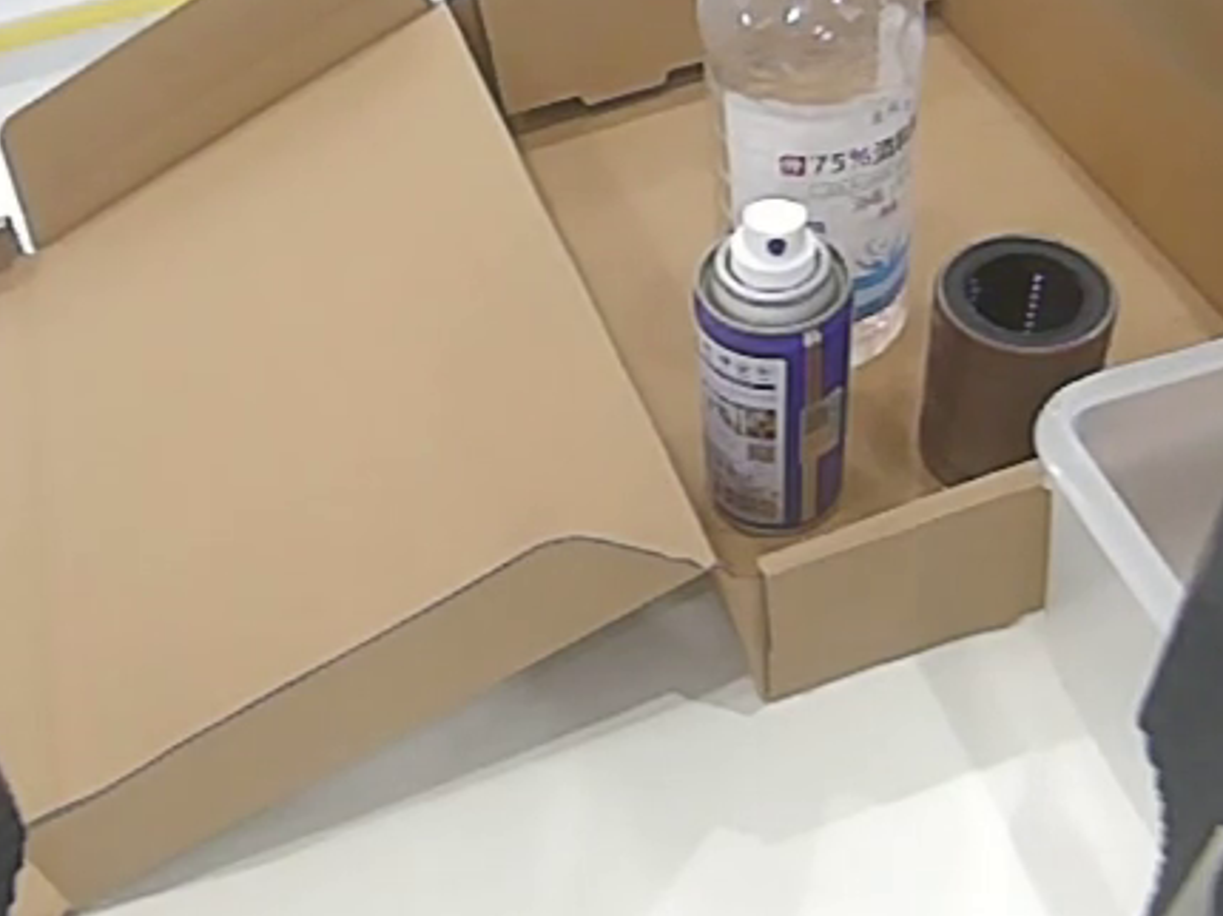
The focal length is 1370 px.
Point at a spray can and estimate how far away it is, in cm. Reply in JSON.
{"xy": [772, 300], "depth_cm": 36.8}
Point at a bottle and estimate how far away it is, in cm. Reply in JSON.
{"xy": [812, 18], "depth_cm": 38.0}
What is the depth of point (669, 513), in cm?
36.4
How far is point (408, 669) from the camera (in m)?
0.344
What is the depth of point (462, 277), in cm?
45.4
